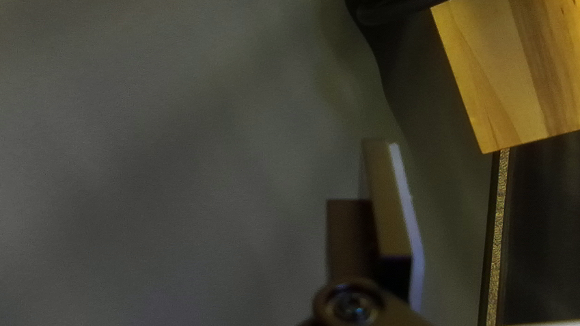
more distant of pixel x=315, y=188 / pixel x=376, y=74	pixel x=376, y=74
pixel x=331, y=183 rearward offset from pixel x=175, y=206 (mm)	135
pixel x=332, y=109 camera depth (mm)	567
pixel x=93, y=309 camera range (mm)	328
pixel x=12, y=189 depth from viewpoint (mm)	316
